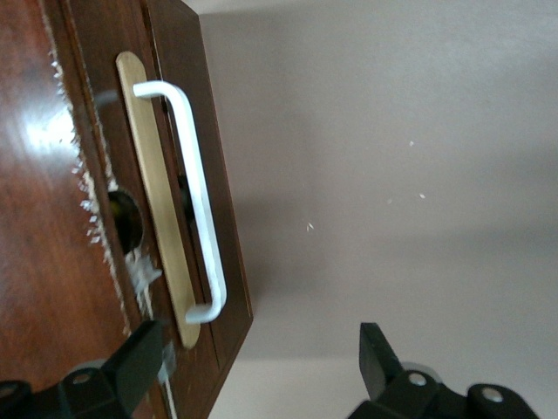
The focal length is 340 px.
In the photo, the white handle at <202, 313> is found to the left of the gripper.
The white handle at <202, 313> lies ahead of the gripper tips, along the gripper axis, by 72mm.
